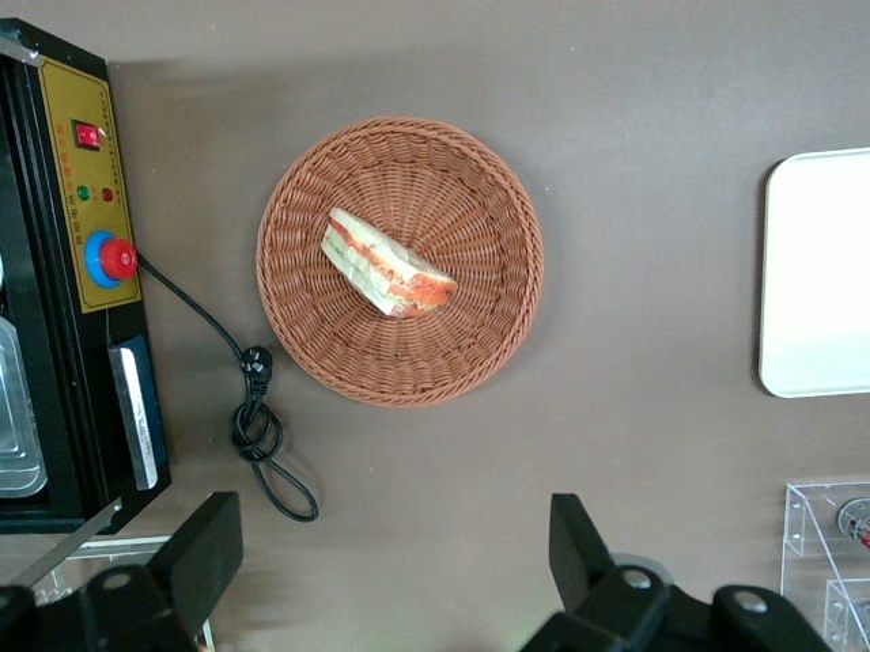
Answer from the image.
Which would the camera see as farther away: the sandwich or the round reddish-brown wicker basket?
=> The round reddish-brown wicker basket
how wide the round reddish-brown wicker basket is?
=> 11.5 in
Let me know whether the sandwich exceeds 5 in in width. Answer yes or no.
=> No
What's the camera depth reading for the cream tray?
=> 22.3 in
